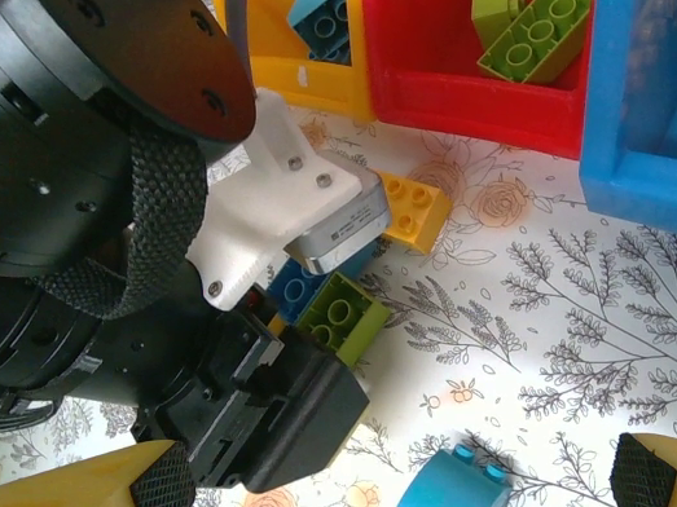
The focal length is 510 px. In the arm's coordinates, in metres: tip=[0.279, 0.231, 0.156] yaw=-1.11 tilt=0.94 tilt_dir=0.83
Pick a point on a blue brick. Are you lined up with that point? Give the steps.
Blue brick: pixel (453, 501)
Going straight down, the gripper lands at: (549, 474)
Error right in the picture ≈ -0.033 m
Error up in the picture ≈ -0.009 m
Picture right, in the arm's axes = (cos(yaw), sin(yaw)) = (cos(-1.11), sin(-1.11)) = (0.445, -0.896)
Picture up, in the arm's axes = (-sin(yaw), cos(yaw)) = (0.896, 0.445)
Move = error right · picture right + error up · picture up = -0.033 · (0.445, -0.896) + (-0.009) · (0.896, 0.445) = (-0.023, 0.026) m
New position = tip + move = (0.279, 0.231) + (-0.023, 0.026) = (0.256, 0.257) m
Length of the move = √((-0.023)² + 0.026²) = 0.035 m
Lined up (within 0.02 m)? 0.035 ≥ 0.02, so no
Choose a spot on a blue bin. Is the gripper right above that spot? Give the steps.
Blue bin: pixel (655, 168)
Going straight down, the gripper lands at: (549, 474)
Error right in the picture ≈ 0.061 m
Error up in the picture ≈ 0.097 m
Picture right, in the arm's axes = (cos(yaw), sin(yaw)) = (cos(-1.11), sin(-1.11)) = (0.445, -0.896)
Picture up, in the arm's axes = (-sin(yaw), cos(yaw)) = (0.896, 0.445)
Move = error right · picture right + error up · picture up = 0.061 · (0.445, -0.896) + 0.097 · (0.896, 0.445) = (0.114, -0.011) m
New position = tip + move = (0.279, 0.231) + (0.114, -0.011) = (0.393, 0.220) m
Length of the move = √(0.114² + (-0.011)²) = 0.115 m
Lined up (within 0.02 m)? 0.115 ≥ 0.02, so no
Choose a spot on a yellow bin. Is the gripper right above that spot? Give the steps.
Yellow bin: pixel (312, 84)
Going straight down, the gripper lands at: (549, 474)
Error right in the picture ≈ -0.100 m
Error up in the picture ≈ 0.216 m
Picture right, in the arm's axes = (cos(yaw), sin(yaw)) = (cos(-1.11), sin(-1.11)) = (0.445, -0.896)
Picture up, in the arm's axes = (-sin(yaw), cos(yaw)) = (0.896, 0.445)
Move = error right · picture right + error up · picture up = -0.100 · (0.445, -0.896) + 0.216 · (0.896, 0.445) = (0.149, 0.186) m
New position = tip + move = (0.279, 0.231) + (0.149, 0.186) = (0.428, 0.417) m
Length of the move = √(0.149² + 0.186²) = 0.238 m
Lined up (within 0.02 m)? 0.238 ≥ 0.02, so no
